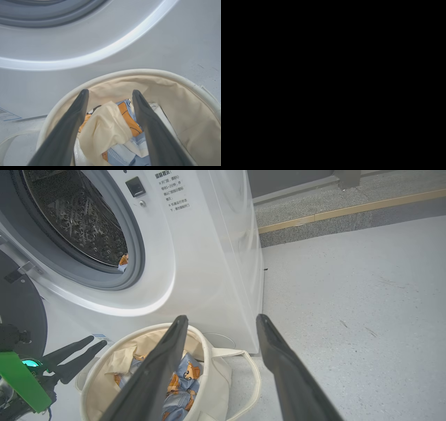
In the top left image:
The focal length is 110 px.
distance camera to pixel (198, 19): 17.3cm
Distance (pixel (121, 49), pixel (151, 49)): 5.8cm
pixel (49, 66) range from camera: 22.6cm
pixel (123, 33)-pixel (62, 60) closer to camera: Pixel (123, 33)
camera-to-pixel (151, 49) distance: 21.3cm
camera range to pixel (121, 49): 20.9cm
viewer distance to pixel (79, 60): 22.9cm
